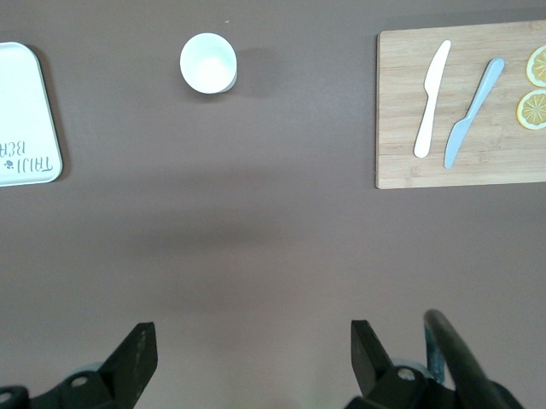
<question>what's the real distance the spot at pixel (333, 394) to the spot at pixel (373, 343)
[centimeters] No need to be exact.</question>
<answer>60 cm</answer>
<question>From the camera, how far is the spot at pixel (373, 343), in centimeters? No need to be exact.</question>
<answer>12 cm</answer>
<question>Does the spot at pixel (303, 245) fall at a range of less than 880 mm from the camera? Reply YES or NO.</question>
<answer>YES</answer>
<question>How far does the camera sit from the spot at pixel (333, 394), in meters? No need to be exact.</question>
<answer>0.63 m</answer>
